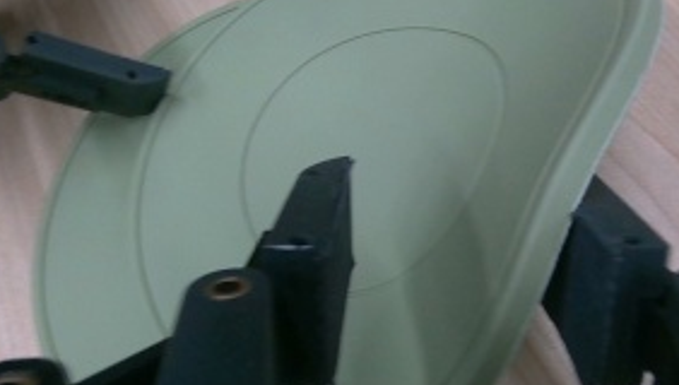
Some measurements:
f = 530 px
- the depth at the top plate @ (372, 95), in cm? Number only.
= 15.3
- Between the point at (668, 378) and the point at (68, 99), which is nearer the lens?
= point at (668, 378)
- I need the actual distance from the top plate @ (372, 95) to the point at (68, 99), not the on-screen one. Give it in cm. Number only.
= 9.3
